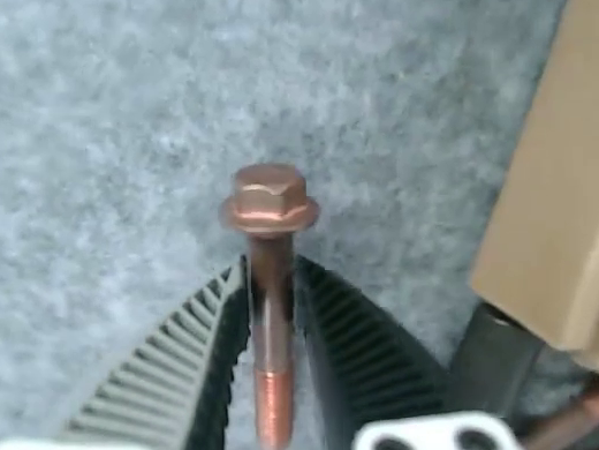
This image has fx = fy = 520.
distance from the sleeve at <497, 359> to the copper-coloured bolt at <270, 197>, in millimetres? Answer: The distance is about 75 mm.
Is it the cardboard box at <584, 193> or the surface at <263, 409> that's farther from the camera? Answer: Farther: the surface at <263, 409>
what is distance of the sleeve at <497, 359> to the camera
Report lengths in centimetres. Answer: Somewhere near 13 cm.
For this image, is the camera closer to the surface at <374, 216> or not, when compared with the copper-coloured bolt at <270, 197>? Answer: no
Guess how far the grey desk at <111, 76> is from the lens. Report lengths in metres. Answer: I'd estimate 0.12 m.
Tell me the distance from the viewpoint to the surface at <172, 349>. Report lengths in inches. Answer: Its depth is about 4 in.
